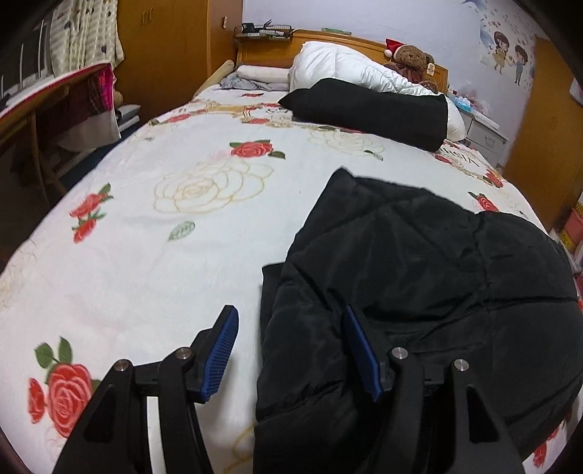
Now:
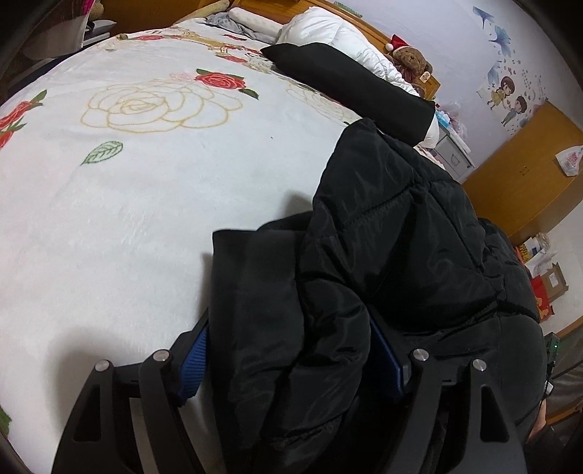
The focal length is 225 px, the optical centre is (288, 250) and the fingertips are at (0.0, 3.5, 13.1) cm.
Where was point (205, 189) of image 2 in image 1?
[256, 243]
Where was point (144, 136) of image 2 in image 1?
[207, 214]
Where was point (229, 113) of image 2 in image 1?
[264, 181]
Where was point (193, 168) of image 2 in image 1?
[246, 231]
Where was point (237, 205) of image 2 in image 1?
[279, 249]
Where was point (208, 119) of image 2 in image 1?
[249, 190]
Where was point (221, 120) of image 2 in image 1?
[259, 189]
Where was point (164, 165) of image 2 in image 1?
[226, 233]
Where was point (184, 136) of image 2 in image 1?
[235, 208]
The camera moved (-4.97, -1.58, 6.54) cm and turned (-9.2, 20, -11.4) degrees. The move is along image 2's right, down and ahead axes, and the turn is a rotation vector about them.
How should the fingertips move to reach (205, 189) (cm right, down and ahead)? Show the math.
Match in image 1: (256, 243)
Lens distortion: too large to triangulate
Estimated depth ~ 14.4 cm
Right of the camera ~ -5.7 cm
Down from the camera ~ -4.2 cm
Offset = (right, down, depth) - fingertips = (-5.7, -4.2, 14.4) - (0.0, 3.5, 13.1) = (-5.7, -7.7, 1.3) cm
Between the fingers? no
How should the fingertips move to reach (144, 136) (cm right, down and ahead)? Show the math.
Match in image 1: (207, 214)
Lens distortion: too large to triangulate
Estimated depth ~ 14.4 cm
Right of the camera ~ -12.2 cm
Down from the camera ~ -9.7 cm
Offset = (right, down, depth) - fingertips = (-12.2, -9.7, 14.4) - (0.0, 3.5, 13.1) = (-12.2, -13.2, 1.3) cm
Between the fingers? no
